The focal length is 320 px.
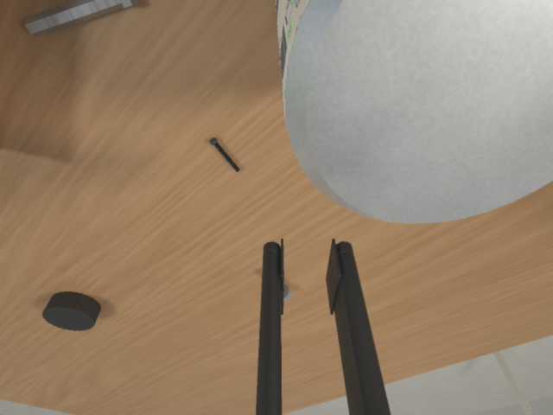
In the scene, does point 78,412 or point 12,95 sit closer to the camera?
point 12,95

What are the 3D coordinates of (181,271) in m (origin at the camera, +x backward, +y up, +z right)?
(-0.276, -0.055, -0.083)

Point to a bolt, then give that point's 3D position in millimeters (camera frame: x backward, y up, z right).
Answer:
(224, 154), at (-193, 32, -32)

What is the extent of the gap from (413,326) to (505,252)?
13.4 centimetres

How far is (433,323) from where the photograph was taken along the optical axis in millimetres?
349

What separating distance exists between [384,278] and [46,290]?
1.022ft

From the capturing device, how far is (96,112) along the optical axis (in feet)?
0.581

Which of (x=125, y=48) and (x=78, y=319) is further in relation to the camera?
(x=78, y=319)

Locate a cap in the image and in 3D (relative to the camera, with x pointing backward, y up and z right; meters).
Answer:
(72, 311), at (-0.287, -0.094, -0.185)

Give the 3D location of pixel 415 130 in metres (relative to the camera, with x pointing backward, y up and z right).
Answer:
(-0.065, 0.016, 0.029)

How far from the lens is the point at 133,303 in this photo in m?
0.310

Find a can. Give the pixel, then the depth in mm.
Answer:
(419, 103), 61 mm

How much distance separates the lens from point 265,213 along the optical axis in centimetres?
23.1

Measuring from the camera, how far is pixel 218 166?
20.3cm

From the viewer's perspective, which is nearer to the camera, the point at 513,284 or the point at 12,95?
the point at 12,95

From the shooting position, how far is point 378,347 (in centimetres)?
38.6

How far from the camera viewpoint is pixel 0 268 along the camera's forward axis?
269mm

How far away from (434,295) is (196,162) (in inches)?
10.18

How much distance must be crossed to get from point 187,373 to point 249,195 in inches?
12.91

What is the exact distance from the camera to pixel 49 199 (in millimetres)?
219
